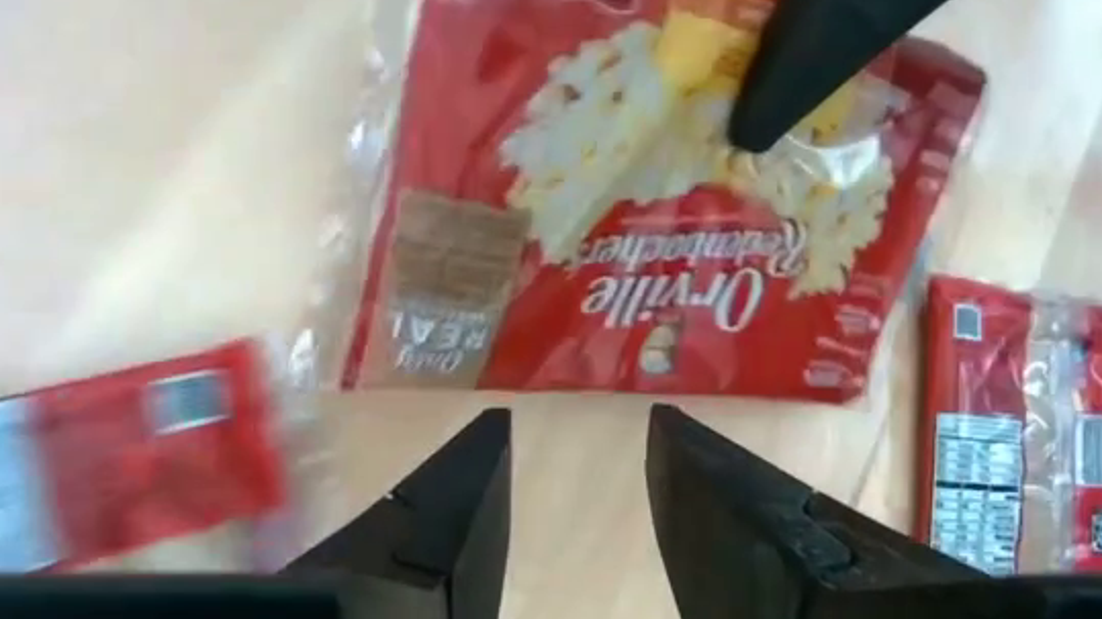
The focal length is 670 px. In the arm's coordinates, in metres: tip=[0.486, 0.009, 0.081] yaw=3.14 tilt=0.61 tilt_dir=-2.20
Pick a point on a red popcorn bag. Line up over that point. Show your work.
Red popcorn bag: at (1027, 442)
Spot straight below the gripper: (448, 432)
Offset right in the picture ≈ 0.216 m
Offset up in the picture ≈ -0.007 m
Picture right, in the arm's axes = (cos(yaw), sin(yaw)) = (cos(3.14), sin(3.14)) = (-1.000, 0.002)
Picture up, in the arm's axes = (-sin(yaw), cos(yaw)) = (-0.002, -1.000)
Move = offset right * picture right + offset up * picture up = 0.216 * (-1.000, 0.002) + (-0.007) * (-0.002, -1.000) = (-0.216, 0.007) m
Target = tip + move = (0.486, 0.009) + (-0.216, 0.007) = (0.270, 0.016) m
Length of the move = sqrt((-0.216)^2 + 0.007^2) = 0.216 m
Lined up already (within 0.02 m)? 0.216 >= 0.02, so no
